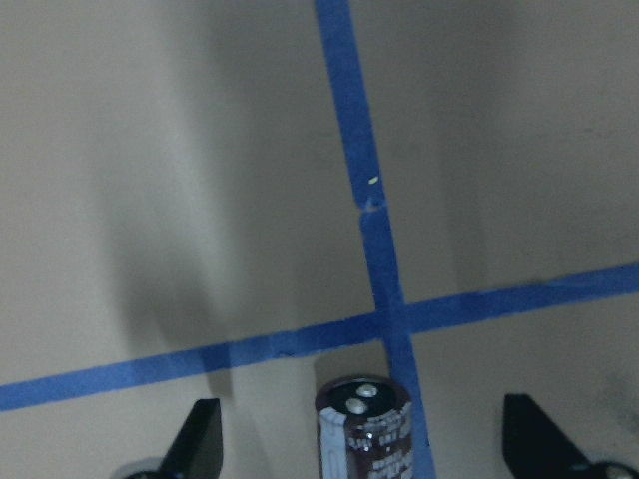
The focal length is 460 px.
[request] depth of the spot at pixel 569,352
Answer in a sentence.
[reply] The spot at pixel 569,352 sits 16.1 cm from the camera.
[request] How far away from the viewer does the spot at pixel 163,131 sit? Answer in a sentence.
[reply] The depth of the spot at pixel 163,131 is 14.7 cm.
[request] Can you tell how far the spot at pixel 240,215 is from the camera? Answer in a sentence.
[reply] The camera is separated from the spot at pixel 240,215 by 15.3 cm.
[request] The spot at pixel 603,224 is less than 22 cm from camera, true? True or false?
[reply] true
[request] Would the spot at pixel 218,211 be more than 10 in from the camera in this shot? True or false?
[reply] false
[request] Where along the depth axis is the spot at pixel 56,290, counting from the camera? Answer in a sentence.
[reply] The spot at pixel 56,290 sits 15.9 cm from the camera.
